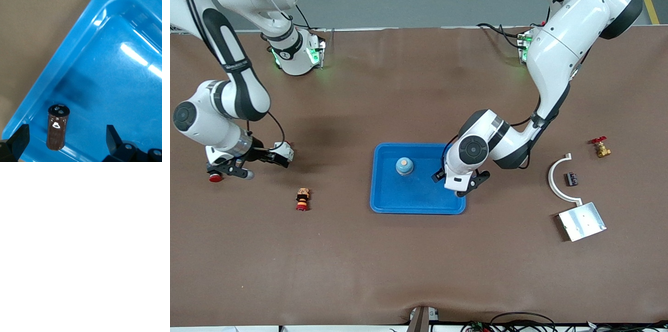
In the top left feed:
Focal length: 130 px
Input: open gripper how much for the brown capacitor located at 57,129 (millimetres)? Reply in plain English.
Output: From the image, the width of the brown capacitor located at 57,129 is estimated at 24 mm.
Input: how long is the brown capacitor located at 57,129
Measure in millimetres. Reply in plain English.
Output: The estimate for the length of the brown capacitor located at 57,129 is 65 mm.
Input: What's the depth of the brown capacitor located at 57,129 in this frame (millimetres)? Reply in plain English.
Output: The brown capacitor located at 57,129 appears at a camera distance of 171 mm.
